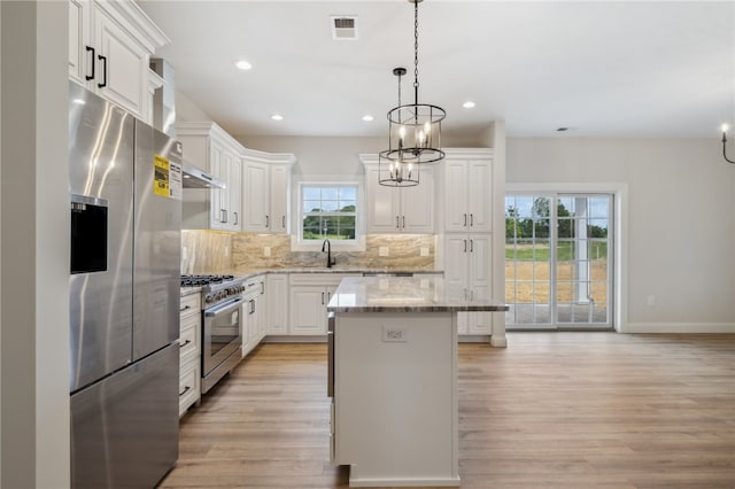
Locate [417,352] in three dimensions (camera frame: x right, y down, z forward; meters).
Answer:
(0.26, 0.56, 2.00)

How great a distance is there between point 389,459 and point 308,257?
3.71 metres

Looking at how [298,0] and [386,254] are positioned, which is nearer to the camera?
[298,0]

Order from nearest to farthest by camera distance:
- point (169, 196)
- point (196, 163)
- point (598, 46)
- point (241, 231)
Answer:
point (169, 196) → point (598, 46) → point (196, 163) → point (241, 231)

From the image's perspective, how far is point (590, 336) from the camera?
5.23 meters

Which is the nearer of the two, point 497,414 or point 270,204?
point 497,414

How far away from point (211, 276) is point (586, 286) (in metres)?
5.08

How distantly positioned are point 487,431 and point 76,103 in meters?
2.80

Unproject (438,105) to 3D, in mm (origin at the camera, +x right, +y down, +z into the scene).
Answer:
(777, -1536, 4242)

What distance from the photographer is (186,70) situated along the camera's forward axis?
3.37 m

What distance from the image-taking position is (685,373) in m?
3.75

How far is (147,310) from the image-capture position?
6.01ft

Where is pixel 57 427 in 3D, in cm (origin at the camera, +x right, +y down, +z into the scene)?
(-86, 51, 107)

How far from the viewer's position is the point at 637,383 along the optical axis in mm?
3453

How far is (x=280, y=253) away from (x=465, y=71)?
3343 mm

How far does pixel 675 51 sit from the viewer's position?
304cm

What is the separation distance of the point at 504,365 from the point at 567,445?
161cm

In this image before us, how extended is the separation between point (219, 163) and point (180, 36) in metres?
1.49

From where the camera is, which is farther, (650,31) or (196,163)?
(196,163)

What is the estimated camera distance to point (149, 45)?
2197mm

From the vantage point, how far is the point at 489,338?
4.89 metres

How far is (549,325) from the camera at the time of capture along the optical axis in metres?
5.55

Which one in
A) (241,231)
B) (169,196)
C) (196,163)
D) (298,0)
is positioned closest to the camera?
(169,196)
